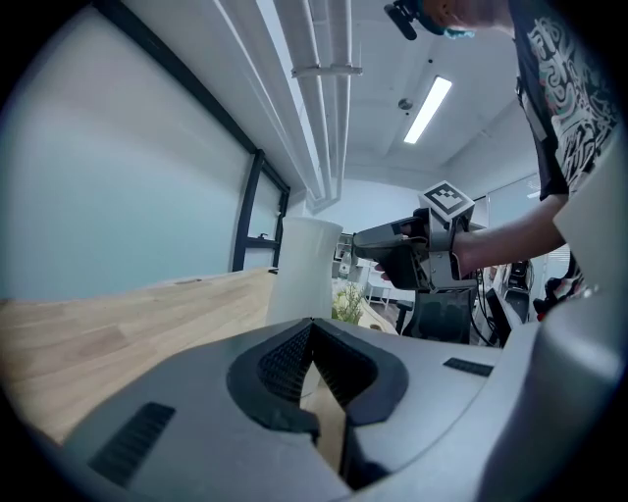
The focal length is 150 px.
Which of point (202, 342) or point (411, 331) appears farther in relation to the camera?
point (411, 331)

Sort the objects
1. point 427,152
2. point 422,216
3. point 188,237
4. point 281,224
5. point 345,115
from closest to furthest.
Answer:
1. point 422,216
2. point 188,237
3. point 345,115
4. point 281,224
5. point 427,152

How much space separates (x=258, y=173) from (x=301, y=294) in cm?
145.3

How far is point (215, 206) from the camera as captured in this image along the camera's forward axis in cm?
96.6

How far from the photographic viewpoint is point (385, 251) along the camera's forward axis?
0.219m

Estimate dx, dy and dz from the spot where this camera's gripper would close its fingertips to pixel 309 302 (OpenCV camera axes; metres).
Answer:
(-0.011, 0.003, 0.038)

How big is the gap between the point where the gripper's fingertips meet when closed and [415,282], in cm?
17.8

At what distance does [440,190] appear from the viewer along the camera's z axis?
171 mm

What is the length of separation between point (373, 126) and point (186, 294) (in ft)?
11.144

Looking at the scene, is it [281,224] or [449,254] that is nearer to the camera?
[449,254]

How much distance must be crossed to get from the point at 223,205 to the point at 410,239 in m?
1.249

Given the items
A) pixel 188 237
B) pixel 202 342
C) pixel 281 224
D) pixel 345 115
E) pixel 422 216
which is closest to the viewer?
pixel 422 216

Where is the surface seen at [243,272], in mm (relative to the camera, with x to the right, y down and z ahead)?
(-404, 138, 815)

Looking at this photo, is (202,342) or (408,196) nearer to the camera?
(202,342)

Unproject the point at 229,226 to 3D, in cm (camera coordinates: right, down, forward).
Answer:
(-71.7, -18.6, 116.2)

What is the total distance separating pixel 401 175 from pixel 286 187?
2.630 meters

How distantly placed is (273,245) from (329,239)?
1.937m

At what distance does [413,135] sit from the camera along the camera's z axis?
1646mm

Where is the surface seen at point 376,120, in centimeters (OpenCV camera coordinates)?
(112.4, -228.7, 201.4)

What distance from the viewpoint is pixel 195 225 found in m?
0.824

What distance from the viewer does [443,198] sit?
16.3 cm

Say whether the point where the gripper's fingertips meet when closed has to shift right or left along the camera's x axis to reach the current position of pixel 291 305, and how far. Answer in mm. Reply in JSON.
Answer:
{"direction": "left", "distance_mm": 30}

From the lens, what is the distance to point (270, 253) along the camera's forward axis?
2025mm

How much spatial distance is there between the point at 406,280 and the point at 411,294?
3.351 metres

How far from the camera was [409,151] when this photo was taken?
2652 mm

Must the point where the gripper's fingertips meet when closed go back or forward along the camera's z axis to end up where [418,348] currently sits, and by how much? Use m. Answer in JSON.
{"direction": "back", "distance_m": 0.057}

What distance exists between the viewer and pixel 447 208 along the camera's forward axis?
15.3cm
